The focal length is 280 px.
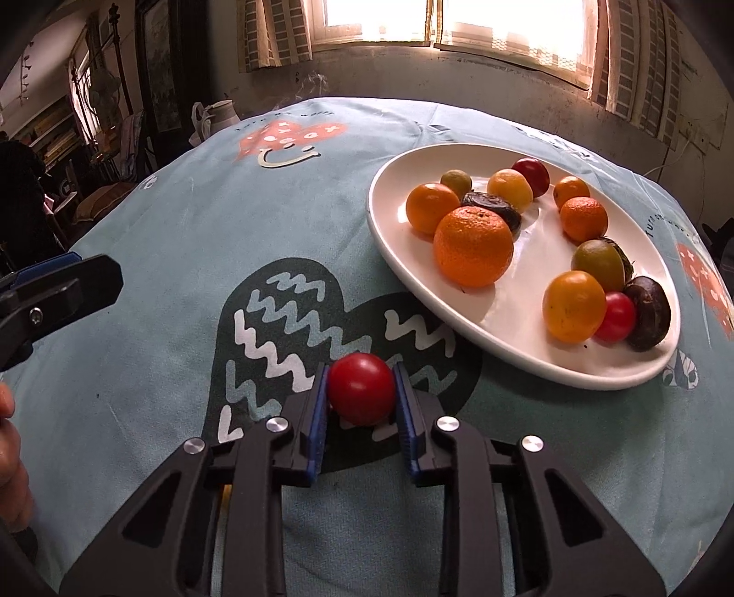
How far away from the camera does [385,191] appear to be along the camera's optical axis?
0.185m

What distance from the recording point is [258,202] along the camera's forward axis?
22.4cm

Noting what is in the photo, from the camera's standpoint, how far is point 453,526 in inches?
1.68

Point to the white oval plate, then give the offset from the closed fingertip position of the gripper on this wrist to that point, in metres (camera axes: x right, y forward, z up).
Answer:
(504, 294), offset (0.082, 0.022, 0.039)

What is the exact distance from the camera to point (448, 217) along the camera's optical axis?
14.4 cm

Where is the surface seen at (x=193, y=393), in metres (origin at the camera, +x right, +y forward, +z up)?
(-0.091, 0.126, -0.050)

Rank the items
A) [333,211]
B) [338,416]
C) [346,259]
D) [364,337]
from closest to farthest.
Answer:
[338,416], [364,337], [346,259], [333,211]

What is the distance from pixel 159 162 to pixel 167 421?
1975 mm

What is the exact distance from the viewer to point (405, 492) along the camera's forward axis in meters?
0.096

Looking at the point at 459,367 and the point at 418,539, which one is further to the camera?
the point at 459,367

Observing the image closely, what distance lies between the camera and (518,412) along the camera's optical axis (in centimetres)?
11.3

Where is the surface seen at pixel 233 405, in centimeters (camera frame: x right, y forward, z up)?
(-6.5, 12.3, -5.3)

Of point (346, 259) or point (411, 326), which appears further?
point (346, 259)

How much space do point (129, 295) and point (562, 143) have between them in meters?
0.615

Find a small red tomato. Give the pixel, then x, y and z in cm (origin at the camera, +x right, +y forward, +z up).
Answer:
(363,387), at (0.0, 10.5, -3.4)

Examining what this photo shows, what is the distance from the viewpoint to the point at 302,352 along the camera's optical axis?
13.8 centimetres

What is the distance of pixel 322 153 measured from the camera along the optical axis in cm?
27.2

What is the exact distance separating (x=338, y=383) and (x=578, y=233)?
20.9cm
